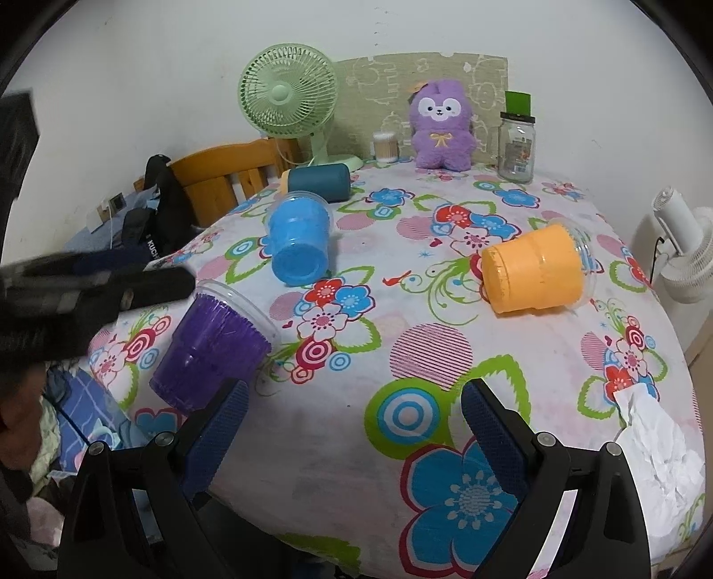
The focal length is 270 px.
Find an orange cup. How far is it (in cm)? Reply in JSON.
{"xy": [546, 268], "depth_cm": 15.9}
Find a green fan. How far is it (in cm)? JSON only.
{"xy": [288, 85], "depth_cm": 38.2}
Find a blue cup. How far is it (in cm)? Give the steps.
Pixel: (298, 220)
Edges: (269, 242), (329, 234)
Size in the image = √((329 - 269)² + (242 - 234)²) = 61 px
True size ≈ 5.8 cm
Distance = focal length · true size / size in the image = 270 · 5.8 / 61 = 25.7 cm
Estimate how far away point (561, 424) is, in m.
0.123
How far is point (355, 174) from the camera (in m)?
0.540
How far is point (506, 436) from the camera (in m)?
0.070
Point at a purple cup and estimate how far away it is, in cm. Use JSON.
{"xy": [223, 338], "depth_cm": 15.0}
